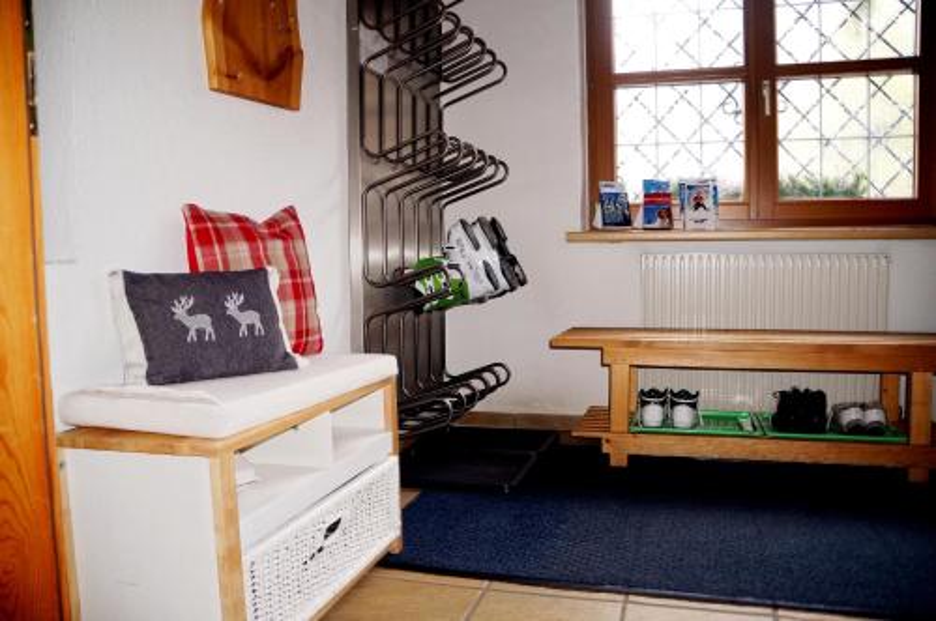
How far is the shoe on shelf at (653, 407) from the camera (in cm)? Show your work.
Endpoints: (653, 387), (653, 428)
Actual span: about 15.9 cm
Apparent span = 428 - 387 = 41 px
Focal length: about 800 px
Depth = focal length * actual span / apparent span = 800 * 15.9 / 41 = 310.2 cm
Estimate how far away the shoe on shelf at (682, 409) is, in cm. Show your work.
Endpoints: (684, 389), (684, 429)
Actual span: about 15.6 cm
Apparent span = 429 - 389 = 40 px
Depth = focal length * actual span / apparent span = 800 * 15.6 / 40 = 312.0 cm
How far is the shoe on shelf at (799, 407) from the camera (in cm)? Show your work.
Endpoints: (771, 415), (828, 415)
Actual span: about 21.3 cm
Apparent span = 828 - 771 = 57 px
Depth = focal length * actual span / apparent span = 800 * 21.3 / 57 = 298.9 cm
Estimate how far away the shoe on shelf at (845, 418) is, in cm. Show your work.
Endpoints: (830, 418), (863, 418)
Actual span: about 12.3 cm
Apparent span = 863 - 830 = 33 px
Depth = focal length * actual span / apparent span = 800 * 12.3 / 33 = 298.2 cm
